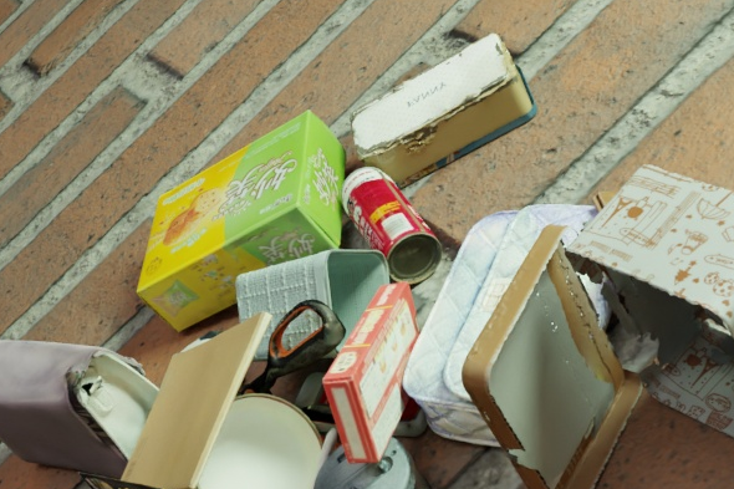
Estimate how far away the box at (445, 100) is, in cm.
110.3
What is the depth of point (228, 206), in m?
1.119
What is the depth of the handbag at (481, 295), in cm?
87.6
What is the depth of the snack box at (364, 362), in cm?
87.6
